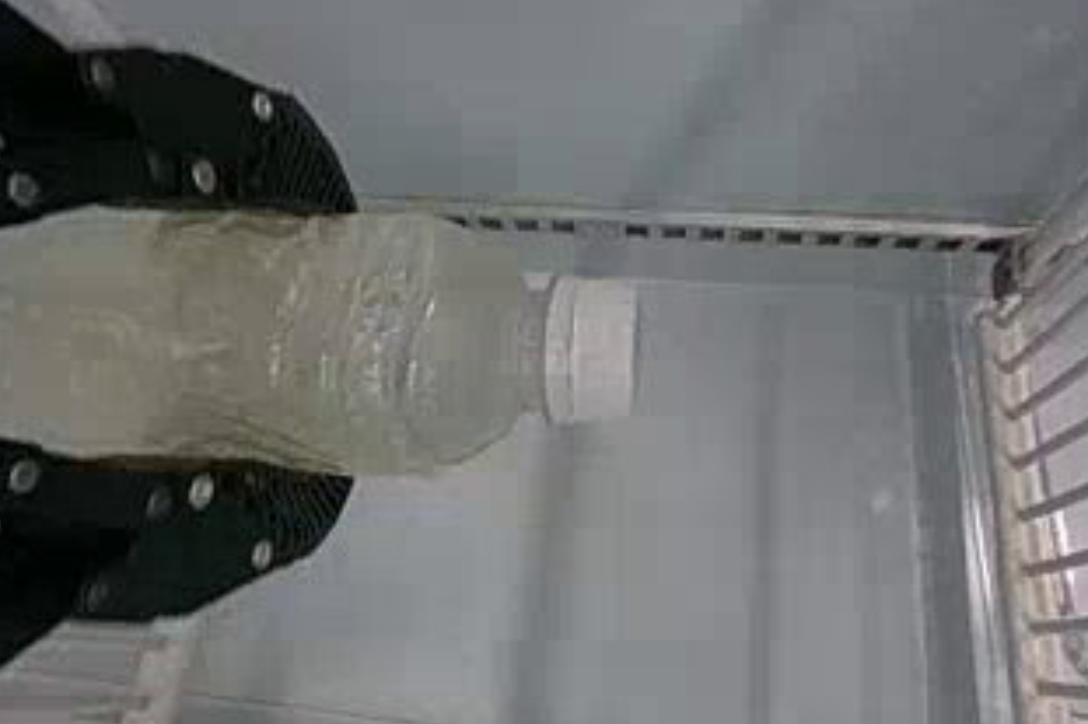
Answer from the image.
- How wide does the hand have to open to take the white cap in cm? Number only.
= 2
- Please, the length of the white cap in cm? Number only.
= 3
